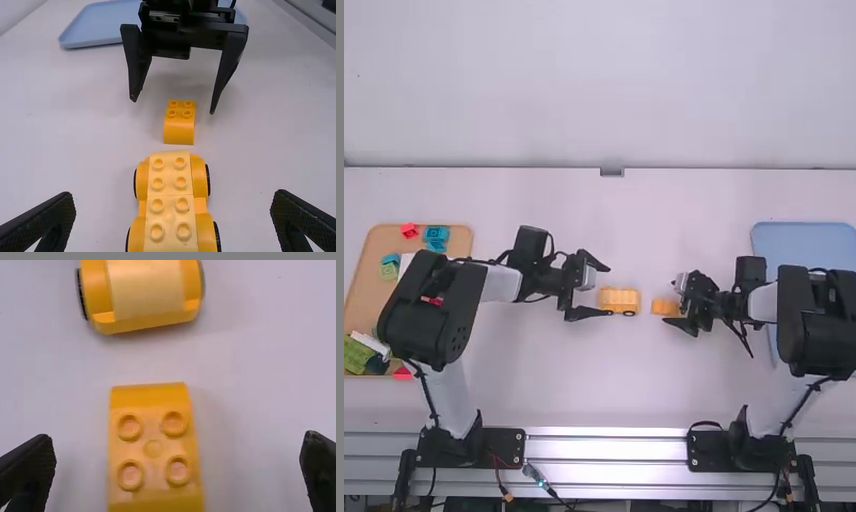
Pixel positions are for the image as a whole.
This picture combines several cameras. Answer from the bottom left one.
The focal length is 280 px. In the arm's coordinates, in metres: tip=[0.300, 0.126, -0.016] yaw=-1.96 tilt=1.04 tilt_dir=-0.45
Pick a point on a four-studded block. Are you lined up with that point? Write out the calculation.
Four-studded block: at (154, 451)
Where the gripper would land, going straight down: (176, 450)
Error right in the image: about -0.008 m
Error up in the image: about 0.000 m
Image right, in the arm's axes = (cos(yaw), sin(yaw)) = (cos(-1.96), sin(-1.96)) = (-0.379, -0.925)
Image up, in the arm's axes = (-sin(yaw), cos(yaw)) = (0.925, -0.379)
Move = error right * image right + error up * image up = -0.008 * (-0.379, -0.925) + 0.000 * (0.925, -0.379) = (0.003, 0.007) m
Goal = tip + move = (0.300, 0.126) + (0.003, 0.007) = (0.303, 0.133) m
Length of the move = sqrt(0.003^2 + 0.007^2) = 0.008 m
Lined up (within 0.02 m)? 0.008 < 0.02, so yes
